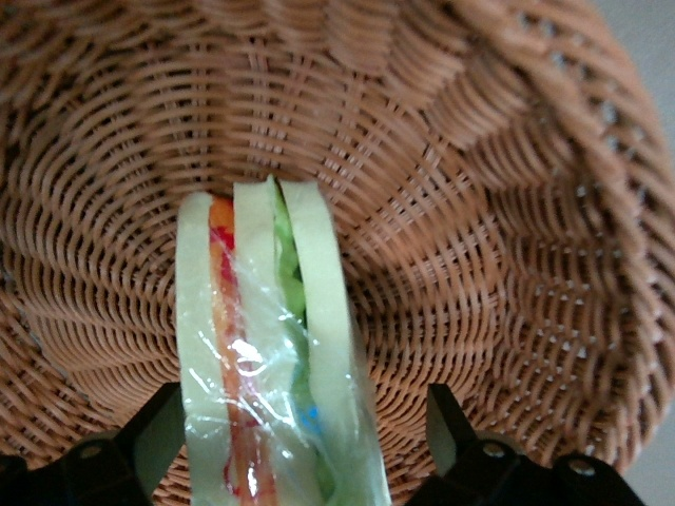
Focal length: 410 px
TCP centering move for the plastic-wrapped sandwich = Left 0.008 metres; up 0.035 metres
